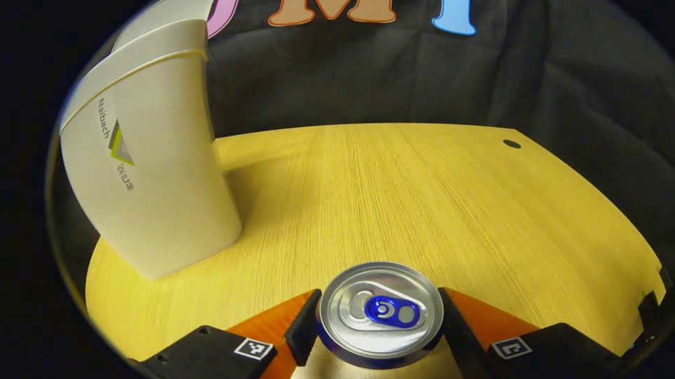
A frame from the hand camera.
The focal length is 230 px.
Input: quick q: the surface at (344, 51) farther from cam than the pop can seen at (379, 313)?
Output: Yes.
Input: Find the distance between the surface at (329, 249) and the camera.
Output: 23.5 cm.
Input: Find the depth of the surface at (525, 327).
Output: 5.8 cm.
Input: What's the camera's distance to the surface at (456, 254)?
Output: 20.8 cm.
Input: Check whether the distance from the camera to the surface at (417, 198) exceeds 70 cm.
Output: No.
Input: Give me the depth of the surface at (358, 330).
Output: 9.4 cm.
